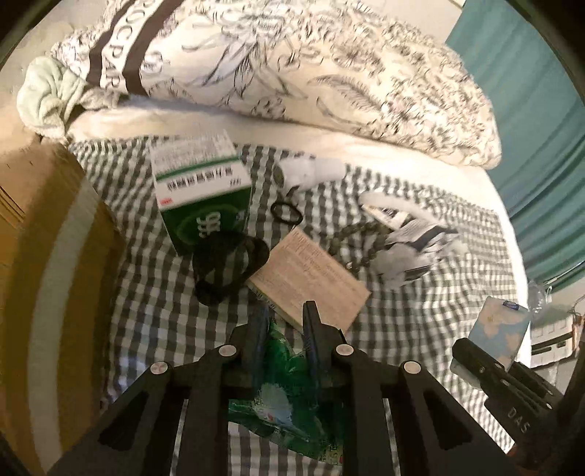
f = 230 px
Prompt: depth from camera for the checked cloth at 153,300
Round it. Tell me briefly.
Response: I'd say 19 cm.

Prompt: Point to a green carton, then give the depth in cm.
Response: 205,204, 16 cm

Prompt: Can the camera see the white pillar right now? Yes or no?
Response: No

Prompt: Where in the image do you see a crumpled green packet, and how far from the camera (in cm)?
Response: 292,399, 9 cm

